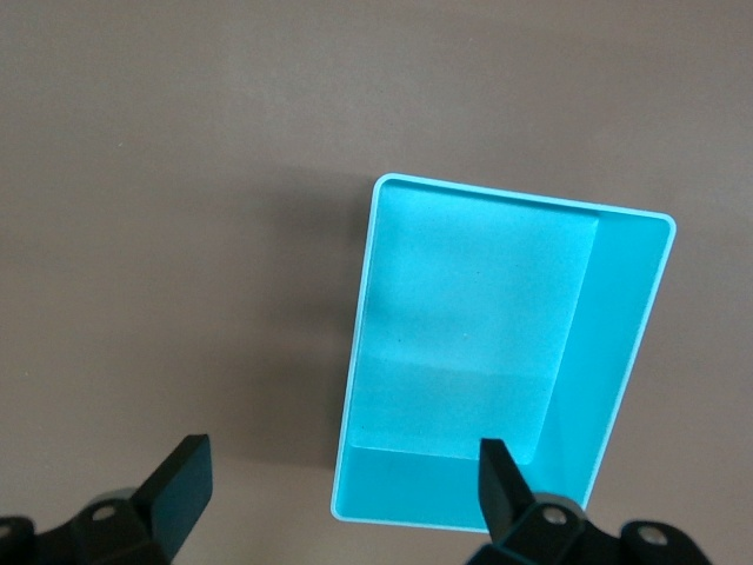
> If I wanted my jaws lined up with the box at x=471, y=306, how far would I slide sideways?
right by 11.0 centimeters
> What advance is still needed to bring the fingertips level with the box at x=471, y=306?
approximately 31.5 centimeters
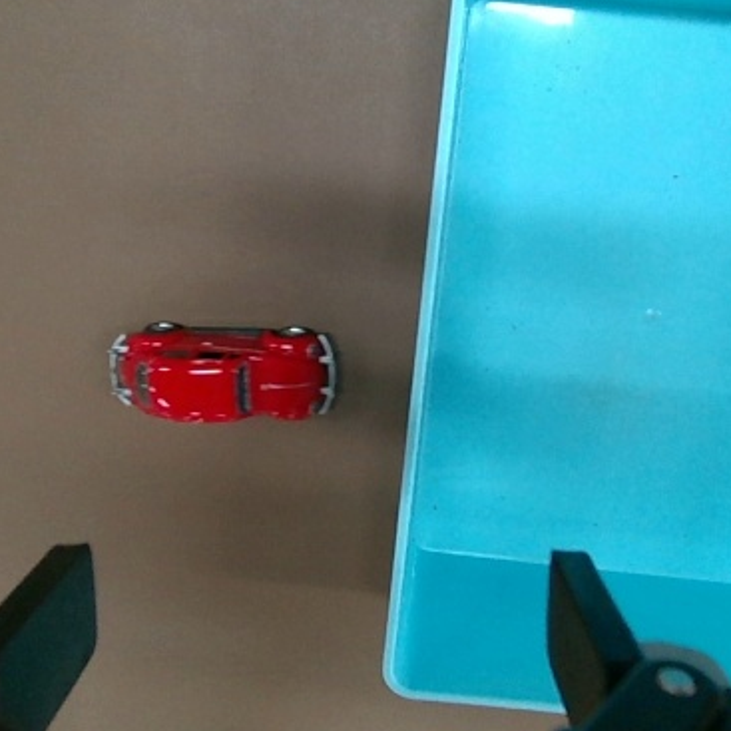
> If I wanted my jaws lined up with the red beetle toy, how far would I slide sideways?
left by 6.2 centimeters
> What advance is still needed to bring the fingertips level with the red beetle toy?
approximately 21.5 centimeters
